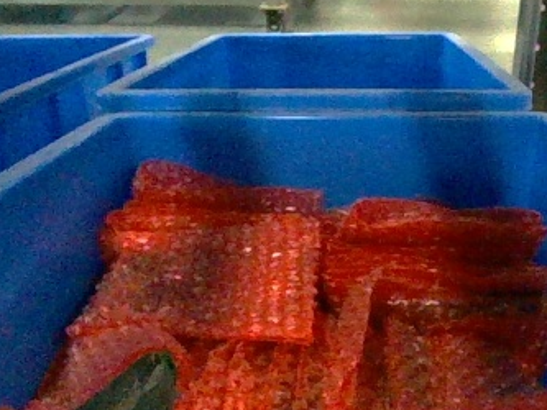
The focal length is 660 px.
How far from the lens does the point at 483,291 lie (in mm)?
391

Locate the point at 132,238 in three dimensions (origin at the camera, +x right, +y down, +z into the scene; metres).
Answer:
(-0.090, 0.022, 0.448)

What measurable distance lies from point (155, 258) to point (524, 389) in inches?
9.37

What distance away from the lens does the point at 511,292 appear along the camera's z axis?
1.290 feet

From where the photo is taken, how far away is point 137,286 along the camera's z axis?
1.343 ft

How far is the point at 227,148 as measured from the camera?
20.23 inches

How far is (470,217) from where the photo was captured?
41.2 centimetres

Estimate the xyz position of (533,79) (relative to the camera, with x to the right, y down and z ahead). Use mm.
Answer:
(311, -152, 756)

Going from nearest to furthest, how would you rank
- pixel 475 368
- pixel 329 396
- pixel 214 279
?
pixel 329 396 < pixel 475 368 < pixel 214 279

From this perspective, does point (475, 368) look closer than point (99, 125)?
Yes

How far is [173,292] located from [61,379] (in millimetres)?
76

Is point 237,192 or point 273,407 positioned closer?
point 273,407

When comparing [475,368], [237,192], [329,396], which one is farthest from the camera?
[237,192]

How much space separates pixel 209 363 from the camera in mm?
332

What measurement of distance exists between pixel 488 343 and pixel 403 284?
6.4 centimetres

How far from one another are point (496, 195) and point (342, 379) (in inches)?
10.21

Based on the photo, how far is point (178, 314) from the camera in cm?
37.7

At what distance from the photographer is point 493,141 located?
1.590 feet

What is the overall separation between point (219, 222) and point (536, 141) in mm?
241

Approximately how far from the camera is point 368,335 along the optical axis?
370 millimetres

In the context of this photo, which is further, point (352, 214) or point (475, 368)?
point (352, 214)

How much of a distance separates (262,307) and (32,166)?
0.16 metres

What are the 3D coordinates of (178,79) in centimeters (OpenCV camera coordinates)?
(-9.9, -13.4, 72.9)
